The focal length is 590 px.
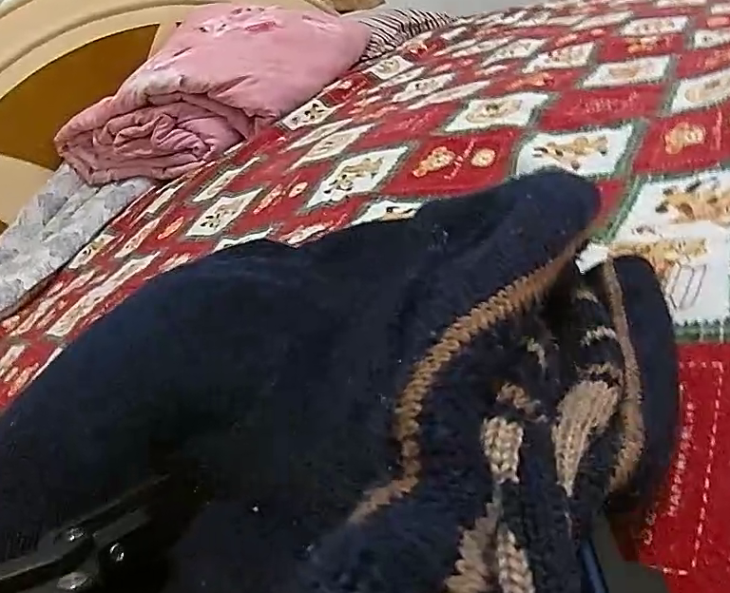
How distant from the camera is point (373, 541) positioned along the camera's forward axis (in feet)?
0.25

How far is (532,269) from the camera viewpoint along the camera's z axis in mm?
124

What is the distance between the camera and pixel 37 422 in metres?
0.17

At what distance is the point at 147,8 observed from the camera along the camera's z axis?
48.43 inches

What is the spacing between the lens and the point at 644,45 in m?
0.52

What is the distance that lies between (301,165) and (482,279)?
19.64 inches

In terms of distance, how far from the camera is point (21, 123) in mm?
1033

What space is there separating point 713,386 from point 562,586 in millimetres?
109

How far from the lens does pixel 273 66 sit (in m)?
0.98

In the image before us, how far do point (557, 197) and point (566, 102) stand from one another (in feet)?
1.12

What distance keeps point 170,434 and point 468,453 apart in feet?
0.34

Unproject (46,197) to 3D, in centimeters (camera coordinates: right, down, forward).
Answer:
(-65.7, -21.5, 105.7)

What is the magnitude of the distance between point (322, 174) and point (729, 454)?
17.90 inches

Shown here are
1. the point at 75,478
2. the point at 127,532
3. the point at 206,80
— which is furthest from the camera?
the point at 206,80

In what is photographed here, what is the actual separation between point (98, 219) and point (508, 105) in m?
0.76

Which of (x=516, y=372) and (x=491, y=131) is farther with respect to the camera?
(x=491, y=131)

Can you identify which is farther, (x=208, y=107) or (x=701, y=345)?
(x=208, y=107)

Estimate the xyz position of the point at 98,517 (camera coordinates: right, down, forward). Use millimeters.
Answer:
(-74, 56, 138)

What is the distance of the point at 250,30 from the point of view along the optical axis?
3.484 feet

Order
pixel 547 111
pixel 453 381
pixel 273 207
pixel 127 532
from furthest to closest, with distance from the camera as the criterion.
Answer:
1. pixel 273 207
2. pixel 547 111
3. pixel 127 532
4. pixel 453 381

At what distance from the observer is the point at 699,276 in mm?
198

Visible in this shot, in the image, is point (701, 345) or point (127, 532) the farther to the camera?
point (701, 345)

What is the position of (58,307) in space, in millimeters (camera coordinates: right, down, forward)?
(-381, 3, 652)
